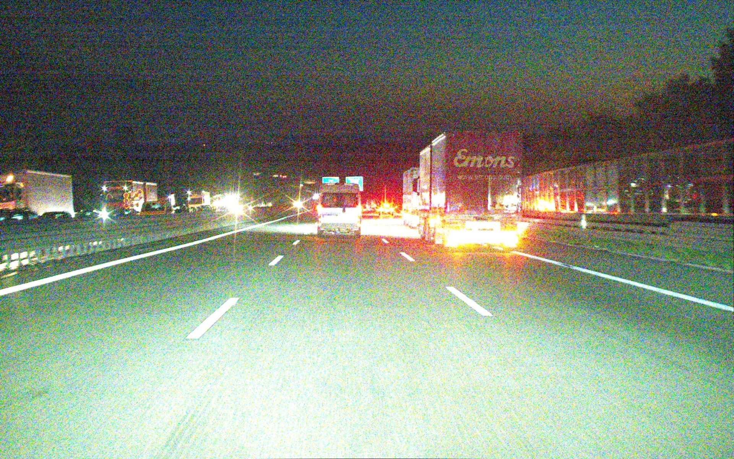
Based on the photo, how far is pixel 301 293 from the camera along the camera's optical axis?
74.5ft

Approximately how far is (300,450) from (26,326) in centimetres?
875

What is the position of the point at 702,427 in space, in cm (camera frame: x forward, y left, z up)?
(939, -243, -144)

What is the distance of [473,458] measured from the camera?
8061 millimetres

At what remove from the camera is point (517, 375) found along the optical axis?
472 inches

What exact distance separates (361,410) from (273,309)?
915cm

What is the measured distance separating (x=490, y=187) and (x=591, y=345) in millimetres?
27623

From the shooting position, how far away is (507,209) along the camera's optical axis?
138 feet

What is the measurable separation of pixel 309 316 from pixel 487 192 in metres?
24.6

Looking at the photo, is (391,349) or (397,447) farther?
(391,349)

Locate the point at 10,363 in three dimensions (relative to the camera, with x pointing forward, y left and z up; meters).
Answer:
(12.48, 3.37, -1.31)

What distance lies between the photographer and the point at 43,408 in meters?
9.71

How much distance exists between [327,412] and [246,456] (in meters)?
1.93

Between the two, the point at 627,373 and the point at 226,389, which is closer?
the point at 226,389

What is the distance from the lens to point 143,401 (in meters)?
10.3

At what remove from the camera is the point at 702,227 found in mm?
36129

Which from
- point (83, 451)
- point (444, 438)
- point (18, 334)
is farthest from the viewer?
point (18, 334)

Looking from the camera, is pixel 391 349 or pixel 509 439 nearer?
pixel 509 439

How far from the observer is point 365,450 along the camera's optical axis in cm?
814

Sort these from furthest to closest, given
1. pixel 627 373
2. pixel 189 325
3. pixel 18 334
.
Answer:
pixel 189 325, pixel 18 334, pixel 627 373

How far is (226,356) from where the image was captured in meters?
13.2

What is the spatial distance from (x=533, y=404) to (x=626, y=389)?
129cm

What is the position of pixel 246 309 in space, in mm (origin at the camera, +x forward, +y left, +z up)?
(18870, 1707, -1215)
